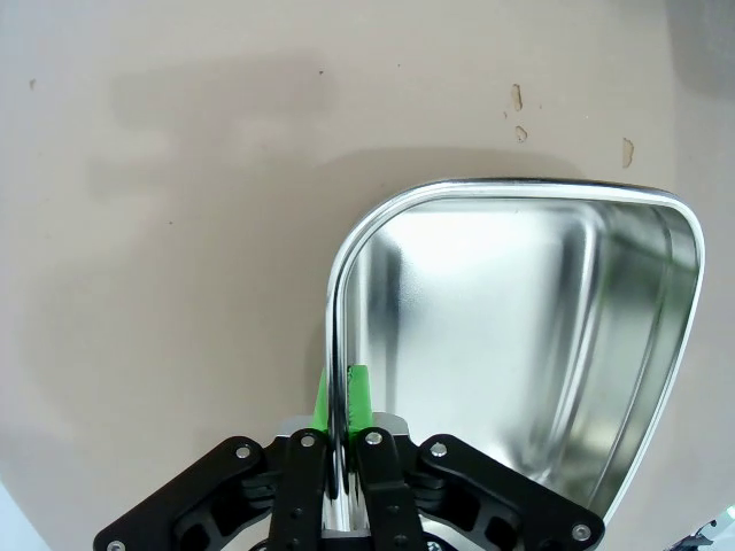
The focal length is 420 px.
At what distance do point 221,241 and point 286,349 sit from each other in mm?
50

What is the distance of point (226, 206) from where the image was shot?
14.4cm

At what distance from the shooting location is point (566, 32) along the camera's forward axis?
0.431ft

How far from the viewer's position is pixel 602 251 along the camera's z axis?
16.3 centimetres

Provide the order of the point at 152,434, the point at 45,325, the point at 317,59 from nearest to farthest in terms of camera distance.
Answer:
the point at 317,59
the point at 45,325
the point at 152,434

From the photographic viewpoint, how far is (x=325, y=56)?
129mm

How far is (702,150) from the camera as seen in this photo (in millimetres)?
153

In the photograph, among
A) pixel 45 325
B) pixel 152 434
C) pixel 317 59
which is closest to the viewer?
pixel 317 59

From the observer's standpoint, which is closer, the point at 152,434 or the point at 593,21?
the point at 593,21

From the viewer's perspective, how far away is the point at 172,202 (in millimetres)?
141

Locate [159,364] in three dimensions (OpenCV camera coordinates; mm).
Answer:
(-85, 34, 162)

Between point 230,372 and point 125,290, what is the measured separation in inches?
2.17

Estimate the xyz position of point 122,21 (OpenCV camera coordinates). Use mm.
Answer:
(-88, -98, 115)

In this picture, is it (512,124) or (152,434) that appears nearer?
(512,124)

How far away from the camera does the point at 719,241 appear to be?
0.560 feet

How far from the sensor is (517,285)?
0.164 m

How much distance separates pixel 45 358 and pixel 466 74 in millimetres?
219

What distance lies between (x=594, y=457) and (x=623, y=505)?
0.120 meters

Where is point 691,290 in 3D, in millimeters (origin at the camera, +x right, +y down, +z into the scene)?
(142, 3, 138)

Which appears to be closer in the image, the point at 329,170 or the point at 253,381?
the point at 329,170

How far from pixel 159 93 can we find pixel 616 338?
21.9 centimetres

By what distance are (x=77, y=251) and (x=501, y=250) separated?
171 mm

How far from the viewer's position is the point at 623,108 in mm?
143
